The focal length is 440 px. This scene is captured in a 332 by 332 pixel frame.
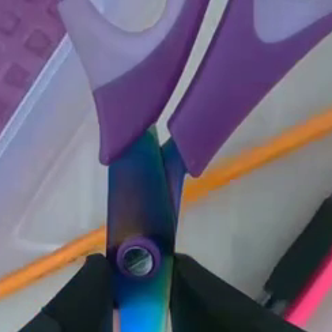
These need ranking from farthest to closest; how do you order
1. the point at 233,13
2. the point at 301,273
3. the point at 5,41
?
the point at 5,41 > the point at 301,273 > the point at 233,13

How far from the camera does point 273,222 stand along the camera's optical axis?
0.551ft

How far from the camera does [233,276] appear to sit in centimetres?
16.7

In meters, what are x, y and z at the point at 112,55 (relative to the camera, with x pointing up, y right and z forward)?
(0.021, -0.011, 0.087)

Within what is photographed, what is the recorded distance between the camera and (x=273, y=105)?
0.570 ft

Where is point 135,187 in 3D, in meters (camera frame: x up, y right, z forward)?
(-0.005, -0.007, 0.094)

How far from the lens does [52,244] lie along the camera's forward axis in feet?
0.567

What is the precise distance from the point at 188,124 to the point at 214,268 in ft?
0.298

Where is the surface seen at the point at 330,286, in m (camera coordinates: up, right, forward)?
(-0.042, 0.056, 0.160)

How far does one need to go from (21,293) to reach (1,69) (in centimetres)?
9.2

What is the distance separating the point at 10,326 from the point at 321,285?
12.0cm

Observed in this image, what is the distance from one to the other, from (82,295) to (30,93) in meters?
0.117

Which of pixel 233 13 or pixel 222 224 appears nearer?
pixel 233 13

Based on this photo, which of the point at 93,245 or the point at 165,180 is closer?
the point at 165,180

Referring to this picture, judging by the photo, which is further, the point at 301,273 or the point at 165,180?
the point at 301,273

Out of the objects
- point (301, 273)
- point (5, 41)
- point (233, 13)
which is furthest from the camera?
point (5, 41)

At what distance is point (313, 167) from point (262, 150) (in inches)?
0.77

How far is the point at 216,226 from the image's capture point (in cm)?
17.0

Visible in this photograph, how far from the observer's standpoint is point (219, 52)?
8.7 cm

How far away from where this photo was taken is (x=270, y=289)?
6.28 inches

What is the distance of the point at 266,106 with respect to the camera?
0.174 meters

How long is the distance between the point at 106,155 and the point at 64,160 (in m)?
0.086

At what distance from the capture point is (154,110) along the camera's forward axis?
8.9 cm
